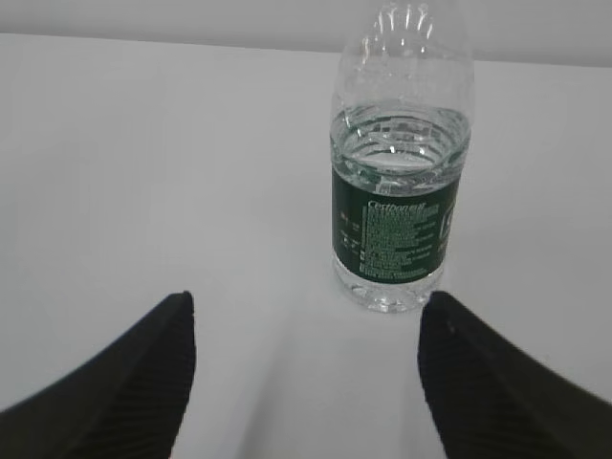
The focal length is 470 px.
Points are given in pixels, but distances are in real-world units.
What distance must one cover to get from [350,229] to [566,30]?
14.74 inches

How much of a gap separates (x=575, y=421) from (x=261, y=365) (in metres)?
0.172

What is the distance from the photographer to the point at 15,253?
28.8cm

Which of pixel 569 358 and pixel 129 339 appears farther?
pixel 569 358

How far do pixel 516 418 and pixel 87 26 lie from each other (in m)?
0.635

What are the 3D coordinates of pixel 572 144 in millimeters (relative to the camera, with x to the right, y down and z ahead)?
(195, -50, 350)

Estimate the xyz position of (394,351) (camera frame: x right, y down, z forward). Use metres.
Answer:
(0.041, 0.067, 0.225)

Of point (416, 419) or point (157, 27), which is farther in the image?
point (157, 27)

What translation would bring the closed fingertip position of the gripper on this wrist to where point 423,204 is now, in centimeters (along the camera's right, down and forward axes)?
(4.9, -2.9, 7.3)

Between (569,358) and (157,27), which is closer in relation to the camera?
(569,358)

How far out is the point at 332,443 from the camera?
194 mm

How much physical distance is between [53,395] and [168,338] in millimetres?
27

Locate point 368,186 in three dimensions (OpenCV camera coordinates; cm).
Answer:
(2.5, -1.0, 19.2)

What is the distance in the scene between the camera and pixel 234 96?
0.436 meters

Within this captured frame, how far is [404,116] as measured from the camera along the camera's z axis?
0.652ft

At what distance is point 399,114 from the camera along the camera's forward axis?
19.8cm

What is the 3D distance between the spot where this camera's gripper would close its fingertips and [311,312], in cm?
12.6

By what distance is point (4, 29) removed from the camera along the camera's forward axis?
0.603 m

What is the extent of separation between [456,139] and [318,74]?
0.294m

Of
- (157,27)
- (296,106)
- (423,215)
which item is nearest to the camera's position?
(423,215)

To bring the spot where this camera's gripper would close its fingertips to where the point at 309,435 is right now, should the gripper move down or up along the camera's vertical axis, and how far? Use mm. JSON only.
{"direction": "down", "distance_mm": 68}

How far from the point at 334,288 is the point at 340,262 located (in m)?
0.027

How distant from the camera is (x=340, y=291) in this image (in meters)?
0.254

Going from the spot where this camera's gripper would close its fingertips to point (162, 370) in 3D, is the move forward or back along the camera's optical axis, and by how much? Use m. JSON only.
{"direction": "back", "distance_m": 0.027}

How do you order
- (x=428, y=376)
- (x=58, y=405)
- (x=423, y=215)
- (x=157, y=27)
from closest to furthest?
1. (x=58, y=405)
2. (x=428, y=376)
3. (x=423, y=215)
4. (x=157, y=27)

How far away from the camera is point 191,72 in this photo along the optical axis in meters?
0.479

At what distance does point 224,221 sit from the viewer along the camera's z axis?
303 millimetres
